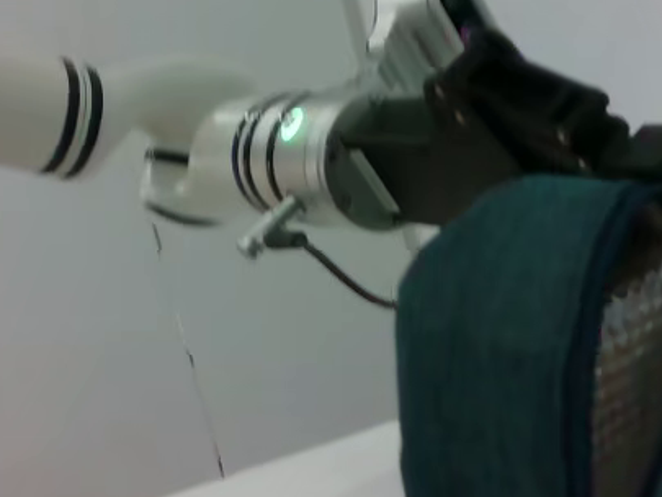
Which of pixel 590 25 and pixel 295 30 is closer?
pixel 590 25

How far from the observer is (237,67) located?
4.574 ft

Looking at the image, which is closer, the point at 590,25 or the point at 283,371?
the point at 590,25

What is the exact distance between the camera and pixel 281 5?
1384mm

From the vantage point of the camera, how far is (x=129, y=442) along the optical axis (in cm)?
144.9

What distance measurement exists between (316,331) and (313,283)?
0.071 m

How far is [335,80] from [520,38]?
1.541ft

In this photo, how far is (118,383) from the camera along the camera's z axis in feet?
4.727

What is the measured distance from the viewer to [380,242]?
4.770ft

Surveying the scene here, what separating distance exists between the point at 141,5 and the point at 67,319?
458mm

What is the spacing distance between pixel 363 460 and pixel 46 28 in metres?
0.910

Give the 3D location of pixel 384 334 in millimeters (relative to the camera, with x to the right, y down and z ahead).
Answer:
(80, 128, 1474)

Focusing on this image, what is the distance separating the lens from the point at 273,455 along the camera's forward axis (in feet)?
4.839

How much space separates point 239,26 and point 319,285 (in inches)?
15.31

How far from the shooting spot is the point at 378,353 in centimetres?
147.7

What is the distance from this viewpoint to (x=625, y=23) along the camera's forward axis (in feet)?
2.697

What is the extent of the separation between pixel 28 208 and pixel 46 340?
0.192 meters

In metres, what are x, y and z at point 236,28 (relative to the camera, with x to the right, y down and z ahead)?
(-0.133, -0.309, 1.385)

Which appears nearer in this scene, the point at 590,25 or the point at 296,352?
the point at 590,25

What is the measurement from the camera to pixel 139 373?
1443mm

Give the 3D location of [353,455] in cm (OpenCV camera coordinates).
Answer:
(1.6, 14.7, 70.7)
